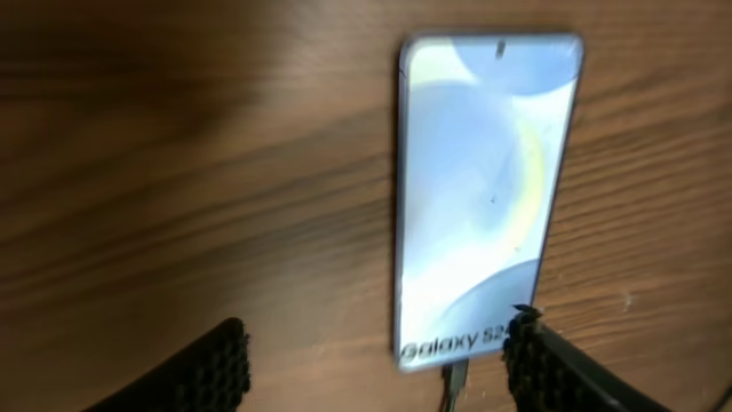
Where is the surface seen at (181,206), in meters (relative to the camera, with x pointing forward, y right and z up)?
(0.137, -0.069, 0.000)

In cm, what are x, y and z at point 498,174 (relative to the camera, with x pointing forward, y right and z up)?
(15.7, 5.5, 1.4)

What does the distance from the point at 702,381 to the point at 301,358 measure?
333mm

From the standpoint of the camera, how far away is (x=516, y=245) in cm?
17.6

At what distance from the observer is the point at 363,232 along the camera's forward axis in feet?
0.529

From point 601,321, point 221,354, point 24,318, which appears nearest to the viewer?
point 221,354

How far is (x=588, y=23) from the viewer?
0.493ft

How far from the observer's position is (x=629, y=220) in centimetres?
20.2

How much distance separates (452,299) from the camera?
0.180 meters

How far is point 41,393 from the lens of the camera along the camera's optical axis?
15.2cm

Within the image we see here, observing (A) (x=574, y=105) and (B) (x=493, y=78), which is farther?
(A) (x=574, y=105)

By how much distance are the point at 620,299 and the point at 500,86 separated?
0.171m

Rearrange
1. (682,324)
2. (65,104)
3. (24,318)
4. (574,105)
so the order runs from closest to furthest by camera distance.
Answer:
(65,104) < (24,318) < (574,105) < (682,324)

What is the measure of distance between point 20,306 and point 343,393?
5.70 inches

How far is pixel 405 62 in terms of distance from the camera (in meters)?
0.130

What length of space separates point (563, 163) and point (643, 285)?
0.120m

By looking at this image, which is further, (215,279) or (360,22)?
(215,279)

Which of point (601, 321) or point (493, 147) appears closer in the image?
point (493, 147)

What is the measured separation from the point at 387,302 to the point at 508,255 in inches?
2.45

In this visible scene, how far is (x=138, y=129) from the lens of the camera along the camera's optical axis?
12.3 cm

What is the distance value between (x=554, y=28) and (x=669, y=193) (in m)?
0.125

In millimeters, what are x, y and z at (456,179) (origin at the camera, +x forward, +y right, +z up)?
(153, 37, 11)

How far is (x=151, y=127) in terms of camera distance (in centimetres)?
12.4
